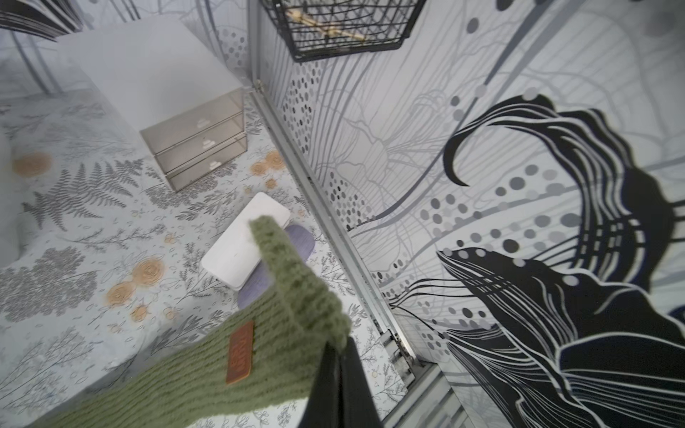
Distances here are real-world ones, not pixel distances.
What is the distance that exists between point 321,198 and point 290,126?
0.640 feet

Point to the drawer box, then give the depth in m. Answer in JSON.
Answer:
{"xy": [192, 148], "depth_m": 0.376}

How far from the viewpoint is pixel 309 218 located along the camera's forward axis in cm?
47.5

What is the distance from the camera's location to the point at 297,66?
0.477 m

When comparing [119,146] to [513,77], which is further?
[119,146]

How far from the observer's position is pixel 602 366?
22.1 cm

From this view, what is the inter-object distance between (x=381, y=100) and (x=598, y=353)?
341 mm

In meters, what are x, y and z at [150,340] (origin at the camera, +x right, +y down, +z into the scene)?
(-0.262, 0.163, 0.332)

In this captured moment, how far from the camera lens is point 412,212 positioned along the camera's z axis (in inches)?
14.01

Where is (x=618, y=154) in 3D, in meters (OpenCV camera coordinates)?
(0.196, -0.039, 0.168)

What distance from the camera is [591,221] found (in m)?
0.192

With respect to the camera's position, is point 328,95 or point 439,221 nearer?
point 439,221

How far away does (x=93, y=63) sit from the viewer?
0.308 metres

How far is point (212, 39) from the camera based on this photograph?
1.669ft

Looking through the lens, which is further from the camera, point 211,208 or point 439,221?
point 211,208

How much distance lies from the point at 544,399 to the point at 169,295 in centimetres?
51.1

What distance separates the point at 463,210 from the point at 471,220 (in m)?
0.013

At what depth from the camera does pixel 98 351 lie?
31.2 cm
